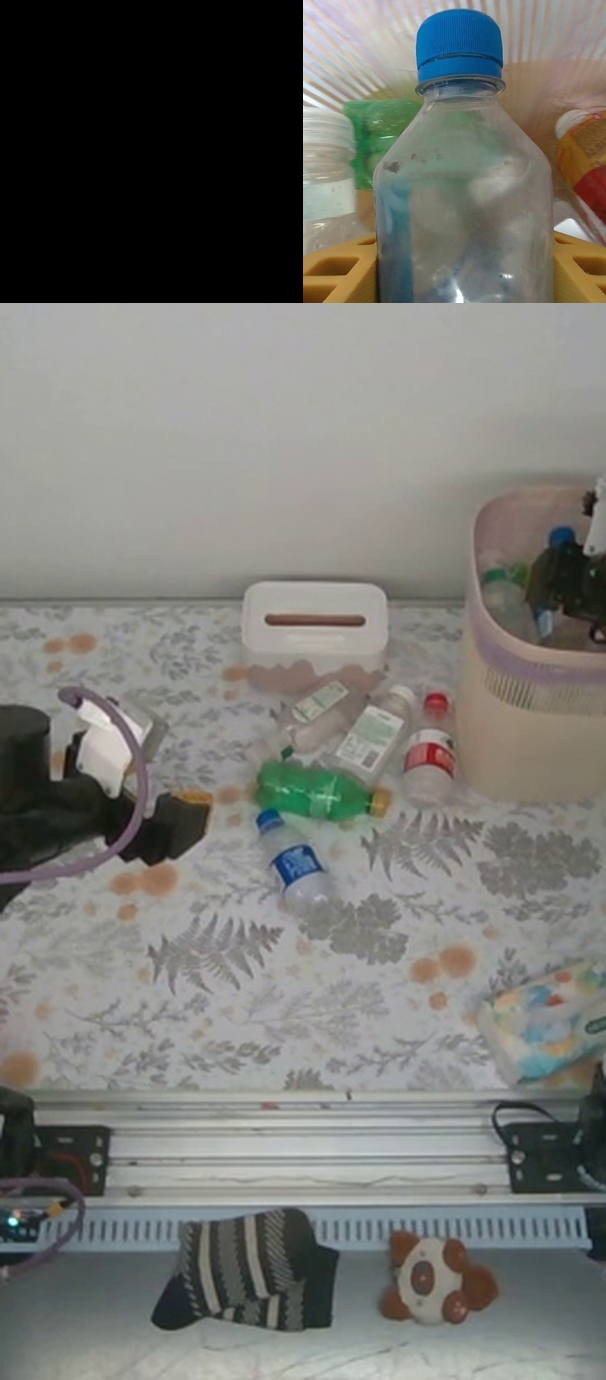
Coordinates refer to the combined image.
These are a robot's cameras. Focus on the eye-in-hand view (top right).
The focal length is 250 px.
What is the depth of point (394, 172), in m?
0.064
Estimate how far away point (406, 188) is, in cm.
6.0
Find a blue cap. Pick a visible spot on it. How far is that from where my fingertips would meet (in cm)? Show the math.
Where the fingertips would meet: pixel (466, 241), depth ≈ 9.4 cm
Blue cap: pixel (460, 42), depth ≈ 6.8 cm
Forward = object depth − fingertip depth = 6.8 − 9.4 = -2.6 cm
Right of the fingertips ≈ -0.2 cm
Down from the fingertips ≈ -6.4 cm
Distance = √(forward² + right² + down²) = √((-2.6)² + (-0.2)² + (-6.4)²) = 6.9 cm
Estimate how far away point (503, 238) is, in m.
0.060
